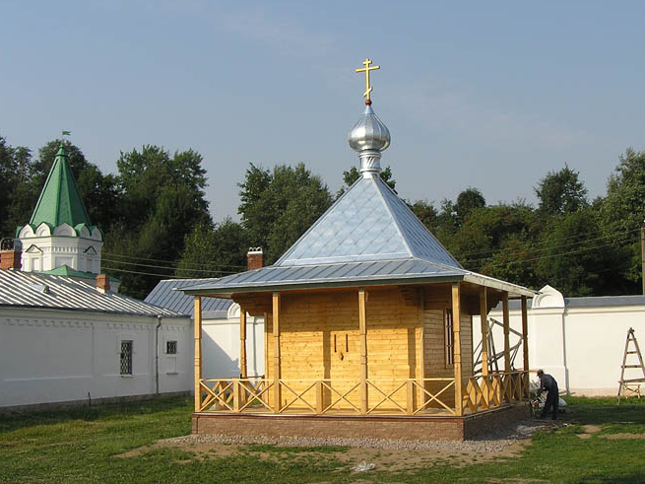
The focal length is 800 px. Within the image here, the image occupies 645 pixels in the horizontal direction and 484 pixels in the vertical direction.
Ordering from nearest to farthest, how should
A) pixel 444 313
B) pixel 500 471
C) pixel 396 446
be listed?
pixel 500 471 → pixel 396 446 → pixel 444 313

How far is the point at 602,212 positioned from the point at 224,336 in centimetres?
2534

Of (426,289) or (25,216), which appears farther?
(25,216)

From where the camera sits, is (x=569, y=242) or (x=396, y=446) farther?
(x=569, y=242)

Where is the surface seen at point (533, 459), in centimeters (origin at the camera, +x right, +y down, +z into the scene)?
(306, 316, 1154)

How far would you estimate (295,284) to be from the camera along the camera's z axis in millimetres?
14730

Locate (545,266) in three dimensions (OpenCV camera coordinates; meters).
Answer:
(12.12, 1.34, 43.34)

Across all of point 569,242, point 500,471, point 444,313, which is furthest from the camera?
point 569,242

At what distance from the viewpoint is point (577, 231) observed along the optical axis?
143ft

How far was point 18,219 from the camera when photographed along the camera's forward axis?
48999 mm

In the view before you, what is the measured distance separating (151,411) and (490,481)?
1388 centimetres

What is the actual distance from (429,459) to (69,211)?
73.0ft

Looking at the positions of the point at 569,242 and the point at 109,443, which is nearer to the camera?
the point at 109,443

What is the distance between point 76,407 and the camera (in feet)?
76.1

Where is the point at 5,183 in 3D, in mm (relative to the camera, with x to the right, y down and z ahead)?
(-20288, -3715, 52219)

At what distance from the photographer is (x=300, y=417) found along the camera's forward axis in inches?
575

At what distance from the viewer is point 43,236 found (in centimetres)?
3034

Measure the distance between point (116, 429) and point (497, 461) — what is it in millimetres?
9188

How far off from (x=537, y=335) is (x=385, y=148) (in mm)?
8579

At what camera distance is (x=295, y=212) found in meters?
52.2

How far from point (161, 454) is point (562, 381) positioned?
14250mm

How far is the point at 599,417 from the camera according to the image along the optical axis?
56.4ft

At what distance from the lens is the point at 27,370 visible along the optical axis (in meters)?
21.8
